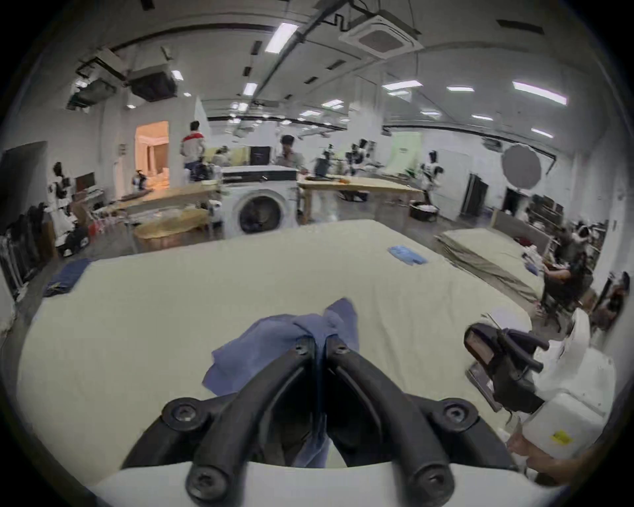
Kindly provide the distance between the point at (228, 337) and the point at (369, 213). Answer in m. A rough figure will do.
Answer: 3.81 meters.
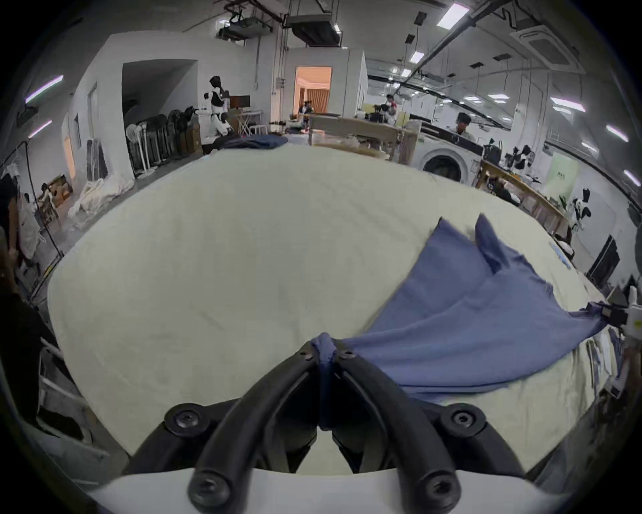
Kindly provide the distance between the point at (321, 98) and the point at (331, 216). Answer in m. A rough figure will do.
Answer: 6.81 meters.
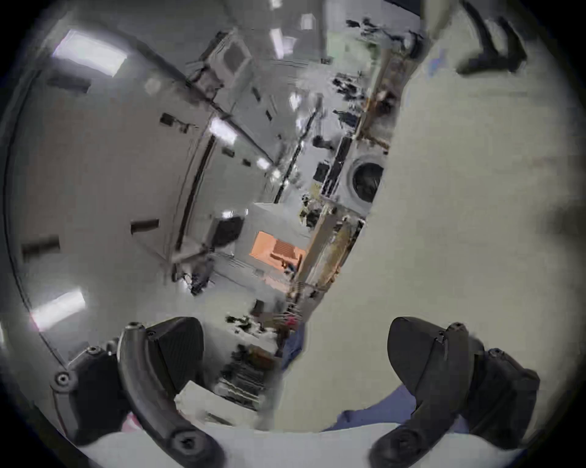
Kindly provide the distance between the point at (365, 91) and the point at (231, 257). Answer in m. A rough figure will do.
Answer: 7.23 meters.
